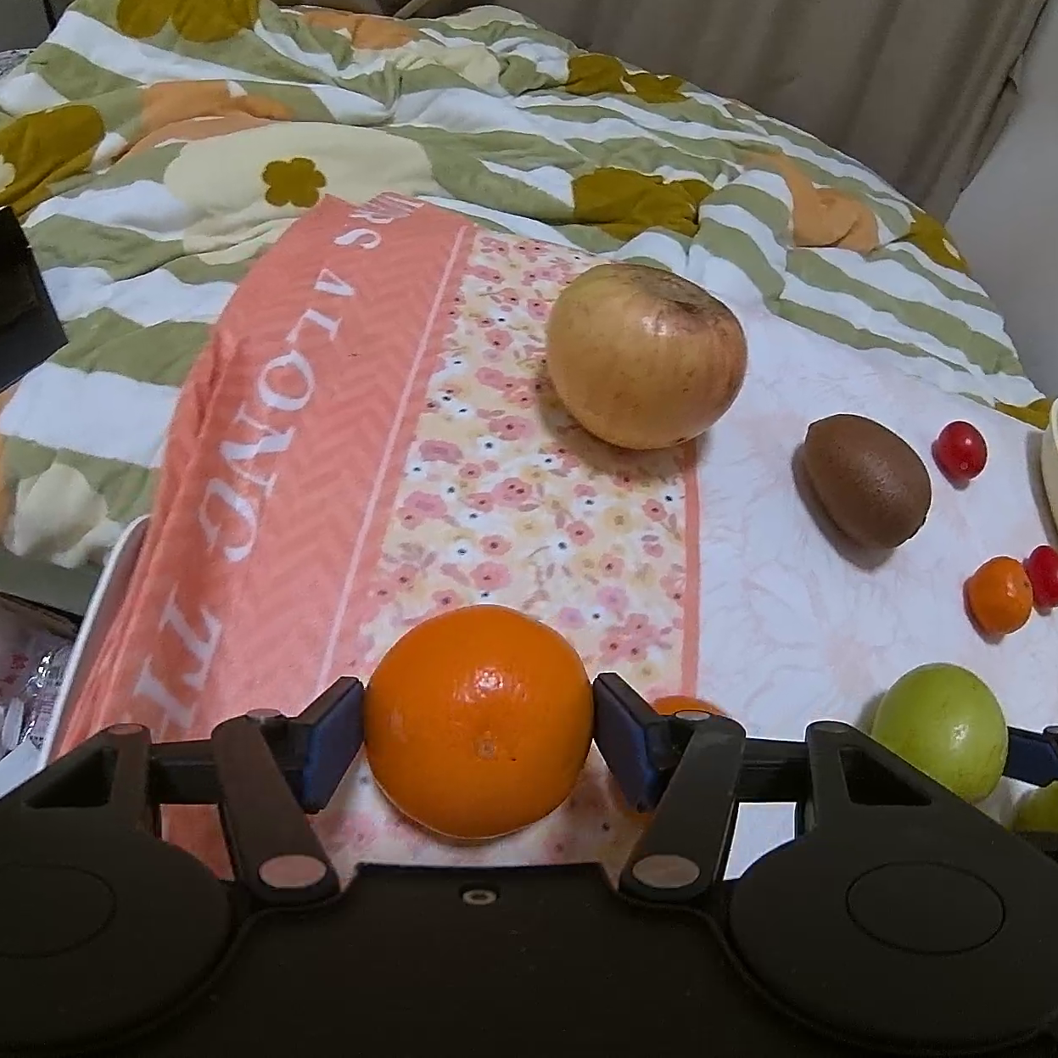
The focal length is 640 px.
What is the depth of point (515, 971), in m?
0.048
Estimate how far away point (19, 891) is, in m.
0.047
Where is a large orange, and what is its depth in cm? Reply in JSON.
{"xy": [478, 707], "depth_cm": 13.1}
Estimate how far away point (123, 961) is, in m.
0.042
